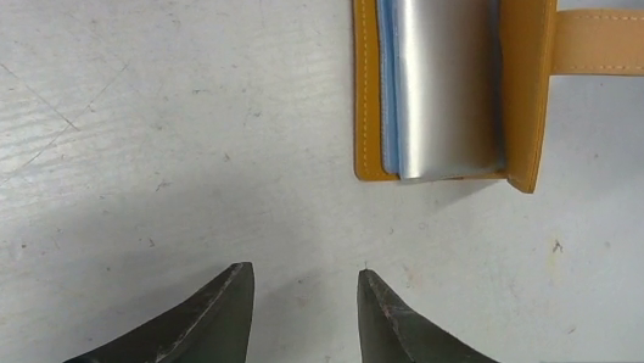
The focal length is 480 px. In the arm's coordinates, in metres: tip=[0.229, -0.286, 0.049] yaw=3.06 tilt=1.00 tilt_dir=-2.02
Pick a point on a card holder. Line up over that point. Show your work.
Card holder: at (463, 37)
Going straight down, the gripper lands at: (261, 271)
Error right in the picture ≈ 0.082 m
Error up in the picture ≈ 0.099 m
Picture right, in the arm's axes = (cos(yaw), sin(yaw)) = (cos(3.06), sin(3.06)) = (-0.997, 0.082)
Picture up, in the arm's axes = (-sin(yaw), cos(yaw)) = (-0.082, -0.997)
Move = error right × picture right + error up × picture up = 0.082 × (-0.997, 0.082) + 0.099 × (-0.082, -0.997) = (-0.090, -0.092) m
Goal = tip + move = (0.229, -0.286) + (-0.090, -0.092) = (0.139, -0.378) m
Distance to move = √((-0.090)² + (-0.092)²) = 0.129 m
Lined up to begin with (within 0.02 m)? 0.129 ≥ 0.02, so no
